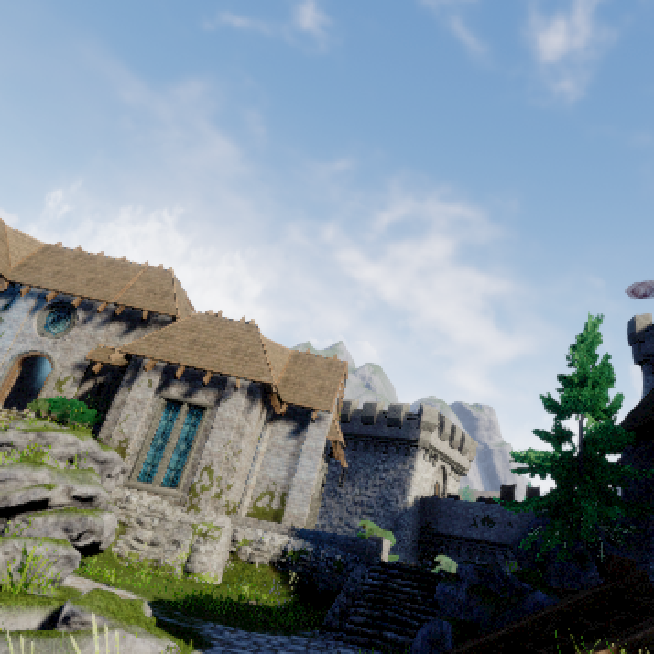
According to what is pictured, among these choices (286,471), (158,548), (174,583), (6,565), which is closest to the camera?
(6,565)

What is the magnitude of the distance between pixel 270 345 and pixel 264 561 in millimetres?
10529

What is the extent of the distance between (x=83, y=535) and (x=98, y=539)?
1.83ft

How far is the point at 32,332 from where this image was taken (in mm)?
31710

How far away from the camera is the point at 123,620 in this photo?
32.2ft

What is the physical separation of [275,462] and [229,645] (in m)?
17.1

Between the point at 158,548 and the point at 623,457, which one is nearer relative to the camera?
the point at 623,457

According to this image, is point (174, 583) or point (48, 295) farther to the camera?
point (48, 295)

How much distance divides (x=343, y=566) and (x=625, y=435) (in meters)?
11.0

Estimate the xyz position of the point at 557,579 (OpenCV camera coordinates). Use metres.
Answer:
(7.29, 7.80, 18.23)

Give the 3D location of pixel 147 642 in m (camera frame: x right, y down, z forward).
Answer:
(-2.39, 4.35, 9.23)

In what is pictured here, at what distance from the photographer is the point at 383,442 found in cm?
4987

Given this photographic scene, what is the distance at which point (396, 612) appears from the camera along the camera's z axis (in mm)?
16479

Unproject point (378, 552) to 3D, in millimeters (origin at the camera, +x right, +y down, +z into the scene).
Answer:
(1740, 6770, 18625)

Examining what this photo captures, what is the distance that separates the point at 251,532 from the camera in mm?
26143

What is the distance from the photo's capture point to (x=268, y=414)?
2955 centimetres

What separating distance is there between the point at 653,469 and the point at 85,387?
25.3 meters

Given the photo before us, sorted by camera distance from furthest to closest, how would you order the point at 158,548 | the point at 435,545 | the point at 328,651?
the point at 435,545, the point at 158,548, the point at 328,651

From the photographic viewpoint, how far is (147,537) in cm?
2489

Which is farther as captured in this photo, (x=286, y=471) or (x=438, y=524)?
(x=438, y=524)

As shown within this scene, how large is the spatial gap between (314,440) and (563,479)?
12331 mm

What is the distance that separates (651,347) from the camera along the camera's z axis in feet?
122

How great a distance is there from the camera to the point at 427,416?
48.2 meters
